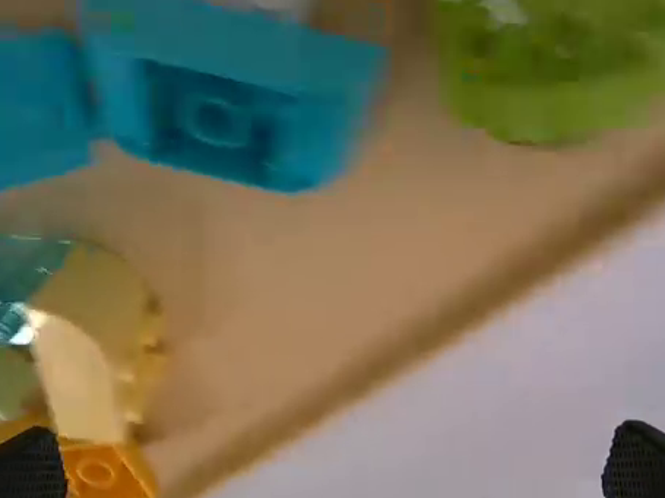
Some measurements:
For a student exercise: find the displacement, in the gripper frame, from the fingertips to the orange block at [105, 478].
(1) 8 cm to the left, then 8 cm down, then 7 cm forward
(2) 8 cm to the right, then 8 cm up, then 7 cm forward
(3) 8 cm to the left, then 8 cm up, then 7 cm forward
(4) 8 cm to the right, then 8 cm down, then 7 cm forward
-> (1) 8 cm to the left, then 8 cm down, then 7 cm forward
How far are you from the pale yellow curved block at [89, 335]? Measure from the fingertips.
(1) 12 cm
(2) 8 cm
-> (2) 8 cm
